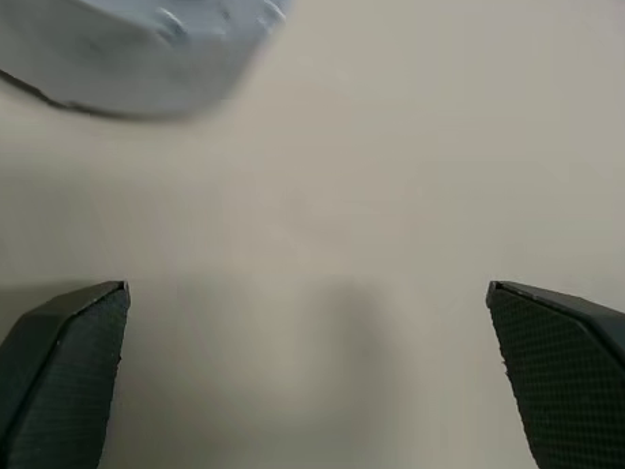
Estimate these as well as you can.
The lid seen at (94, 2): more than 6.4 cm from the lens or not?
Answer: Yes
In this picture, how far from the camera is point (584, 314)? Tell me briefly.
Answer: Its depth is about 7.9 cm.
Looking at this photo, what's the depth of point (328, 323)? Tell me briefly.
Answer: Maybe 12.9 cm.
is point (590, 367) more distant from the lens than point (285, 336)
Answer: No
